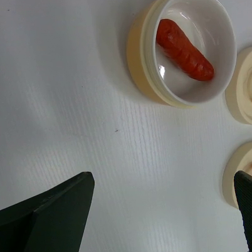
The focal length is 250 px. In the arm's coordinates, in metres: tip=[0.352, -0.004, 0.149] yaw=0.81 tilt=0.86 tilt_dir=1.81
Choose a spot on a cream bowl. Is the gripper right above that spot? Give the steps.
Cream bowl: pixel (139, 61)
Spot straight below the gripper: (96, 145)
Gap right in the image ≈ 0.033 m
Gap up in the image ≈ 0.083 m
Image right, in the arm's axes = (cos(yaw), sin(yaw)) = (cos(0.81), sin(0.81)) = (0.689, 0.724)
Image up, in the arm's axes = (-sin(yaw), cos(yaw)) = (-0.724, 0.689)
Move = gap right × image right + gap up × image up = 0.033 × (0.689, 0.724) + 0.083 × (-0.724, 0.689) = (-0.037, 0.081) m
Goal = tip + move = (0.352, -0.004) + (-0.037, 0.081) = (0.315, 0.077) m
Length of the move = √((-0.037)² + 0.081²) = 0.089 m
Lined up (within 0.02 m)? 0.089 ≥ 0.02, so no
